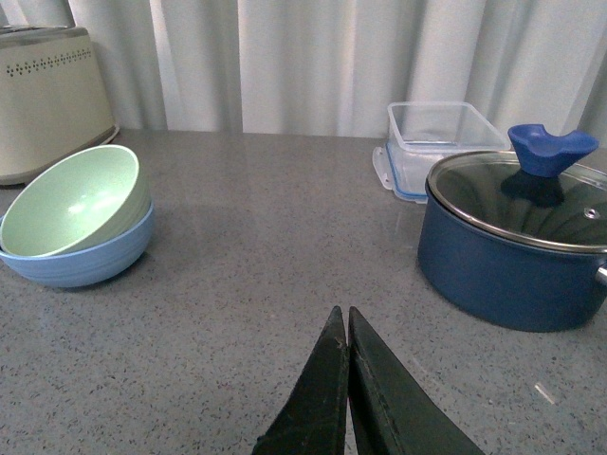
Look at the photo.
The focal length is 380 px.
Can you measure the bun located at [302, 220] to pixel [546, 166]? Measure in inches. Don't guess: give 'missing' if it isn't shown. missing
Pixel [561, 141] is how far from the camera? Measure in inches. about 11.2 in
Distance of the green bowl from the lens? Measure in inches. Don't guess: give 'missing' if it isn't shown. about 15.1 in
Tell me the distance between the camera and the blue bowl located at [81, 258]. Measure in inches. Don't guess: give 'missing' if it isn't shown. about 11.7 in
